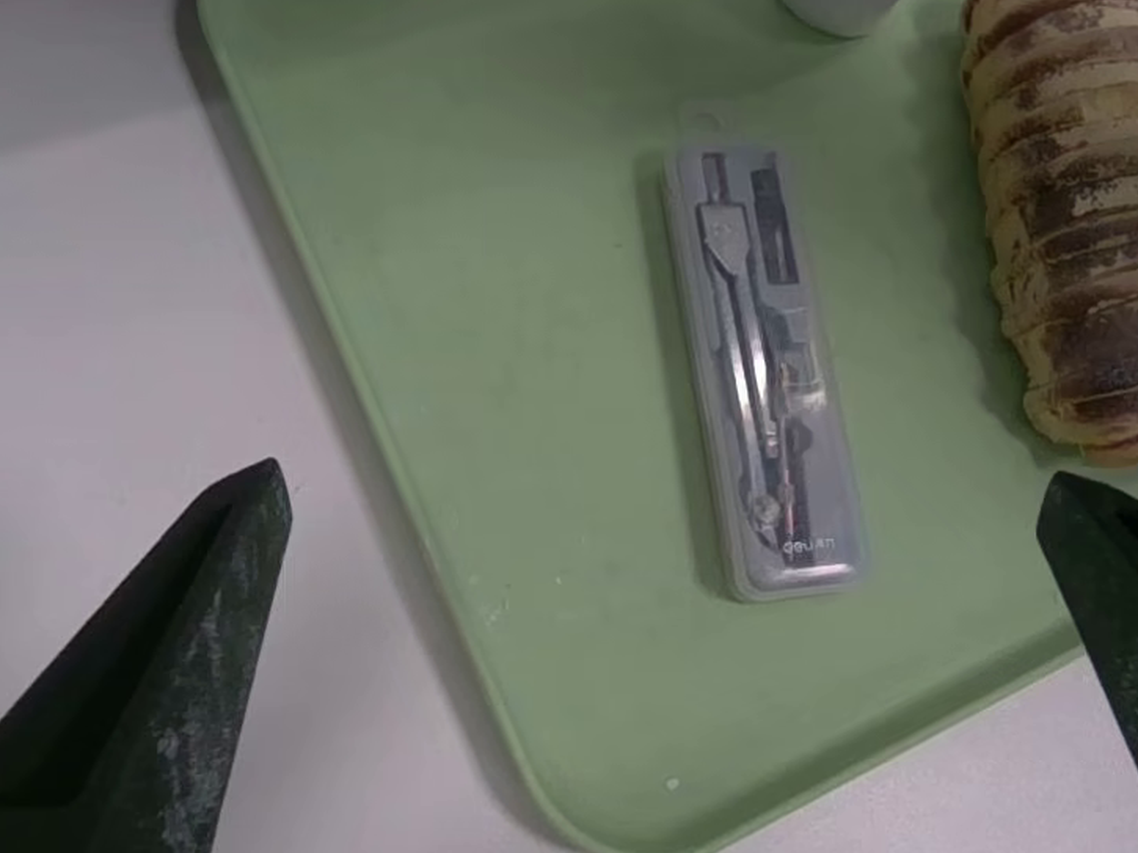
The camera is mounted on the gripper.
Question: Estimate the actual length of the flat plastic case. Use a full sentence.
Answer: A ruler laid along the flat plastic case would read about 0.12 m.

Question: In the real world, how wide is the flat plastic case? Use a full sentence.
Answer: The real-world width of the flat plastic case is close to 0.03 m.

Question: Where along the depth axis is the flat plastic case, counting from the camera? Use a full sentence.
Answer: The estimated depth of the flat plastic case from the camera is 0.26 m.

